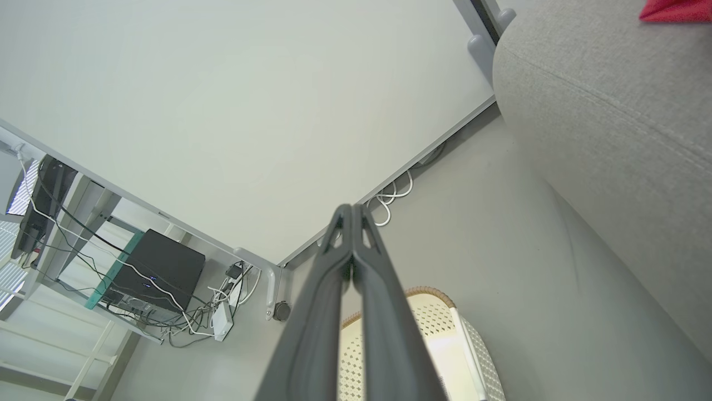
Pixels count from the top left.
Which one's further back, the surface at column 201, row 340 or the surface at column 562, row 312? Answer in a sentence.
Seen from the camera, of the surface at column 201, row 340 and the surface at column 562, row 312 the further one is the surface at column 201, row 340.
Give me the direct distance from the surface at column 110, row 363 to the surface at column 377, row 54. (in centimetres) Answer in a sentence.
The estimated distance from the surface at column 377, row 54 to the surface at column 110, row 363 is 324 cm.
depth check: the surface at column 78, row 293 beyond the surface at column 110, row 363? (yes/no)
no
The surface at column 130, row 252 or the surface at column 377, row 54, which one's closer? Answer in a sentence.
From the camera's viewpoint, the closer of the surface at column 377, row 54 and the surface at column 130, row 252 is the surface at column 377, row 54.
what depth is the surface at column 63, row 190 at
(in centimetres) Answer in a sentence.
The distance between the lens and the surface at column 63, row 190 is 83 cm.
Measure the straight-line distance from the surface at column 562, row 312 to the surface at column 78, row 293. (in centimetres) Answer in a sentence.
The distance of the surface at column 562, row 312 from the surface at column 78, row 293 is about 218 cm.
